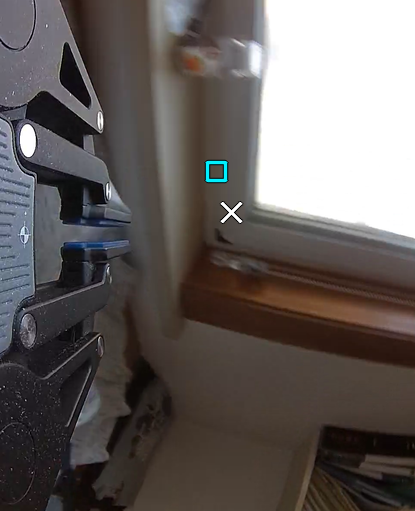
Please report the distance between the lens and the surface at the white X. I'd estimate 512 millimeters.
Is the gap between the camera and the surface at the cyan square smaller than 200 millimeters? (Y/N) N.
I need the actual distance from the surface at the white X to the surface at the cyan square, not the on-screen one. Approximately 74 millimeters.
